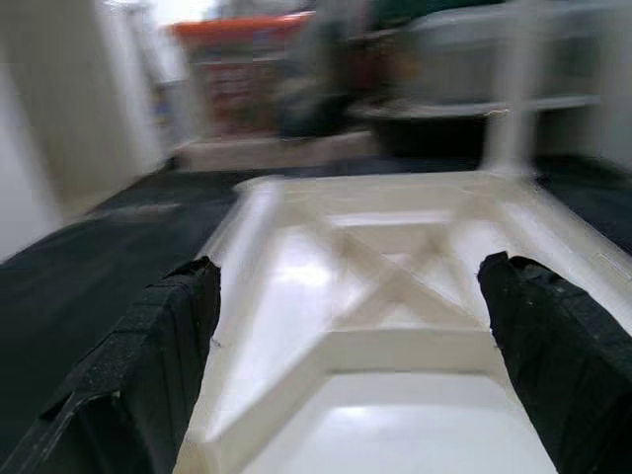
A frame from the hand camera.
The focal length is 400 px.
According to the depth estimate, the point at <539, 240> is 33.4 cm from the camera.
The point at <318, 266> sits 37.5 cm from the camera.
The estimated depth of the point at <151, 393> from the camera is 6.7 cm.
